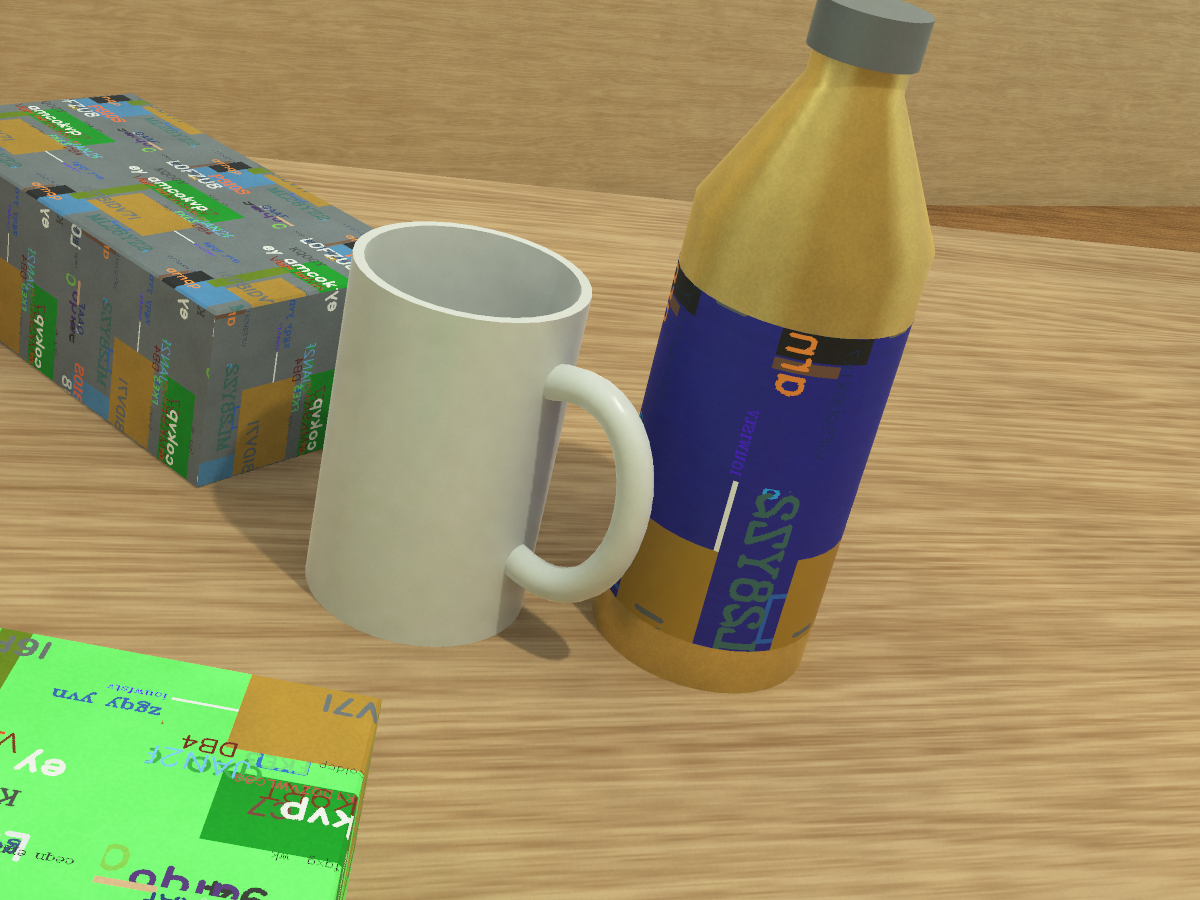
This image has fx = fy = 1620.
Query: Looking at this photo, what's the depth of the bottle located at <778, 361>?
Result: approx. 16.4 inches
Query: For this image, is point <792, 446> less than 10 inches away from the camera? Reply YES or NO.
Result: NO
Query: Tell me the distance from the viewpoint to the mug located at <460, 437>.
Result: approx. 16.7 inches
Query: Checking: how far is the box located at <170, 282> from my camera right now?
Result: approx. 19.2 inches
